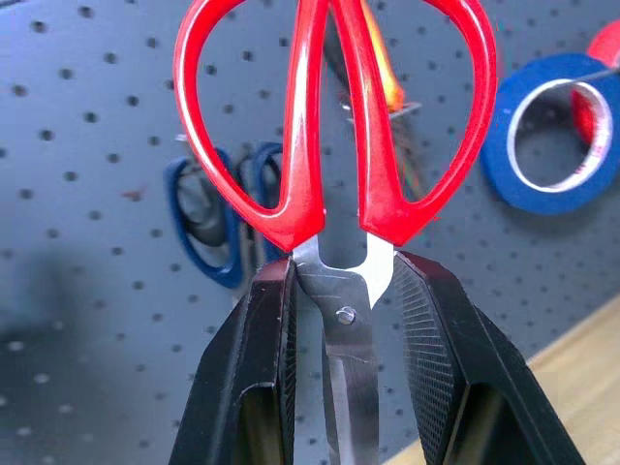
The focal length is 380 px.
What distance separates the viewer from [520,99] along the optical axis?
0.253 metres

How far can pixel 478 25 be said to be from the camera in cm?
9.9

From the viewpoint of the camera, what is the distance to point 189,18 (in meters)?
0.100

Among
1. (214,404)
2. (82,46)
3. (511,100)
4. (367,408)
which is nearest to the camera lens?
(214,404)

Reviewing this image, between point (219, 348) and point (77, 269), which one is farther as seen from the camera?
point (77, 269)

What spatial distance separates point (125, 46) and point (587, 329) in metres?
0.435

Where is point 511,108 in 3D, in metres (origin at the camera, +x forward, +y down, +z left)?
(0.254, -0.085, -0.137)

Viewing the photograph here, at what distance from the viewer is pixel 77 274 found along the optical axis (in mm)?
228

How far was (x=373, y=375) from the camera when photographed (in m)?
0.102

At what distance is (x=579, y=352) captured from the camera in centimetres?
33.4

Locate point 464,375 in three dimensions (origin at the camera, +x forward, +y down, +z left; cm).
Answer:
(6.2, 2.3, -2.6)

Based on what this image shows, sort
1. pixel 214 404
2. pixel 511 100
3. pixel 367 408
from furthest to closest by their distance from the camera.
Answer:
1. pixel 511 100
2. pixel 367 408
3. pixel 214 404

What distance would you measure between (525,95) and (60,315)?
0.329 metres

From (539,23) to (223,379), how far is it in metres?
0.332

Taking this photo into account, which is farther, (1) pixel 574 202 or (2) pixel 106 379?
(1) pixel 574 202

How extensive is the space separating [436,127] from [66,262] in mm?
253

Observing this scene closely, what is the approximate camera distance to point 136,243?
233 mm

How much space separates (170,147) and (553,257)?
316 mm

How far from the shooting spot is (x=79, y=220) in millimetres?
223

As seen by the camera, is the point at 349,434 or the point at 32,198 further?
the point at 32,198

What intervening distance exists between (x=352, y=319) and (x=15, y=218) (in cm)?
21.3

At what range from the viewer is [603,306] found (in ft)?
1.167

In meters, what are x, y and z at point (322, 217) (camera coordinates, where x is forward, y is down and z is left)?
(0.099, -0.004, -0.004)
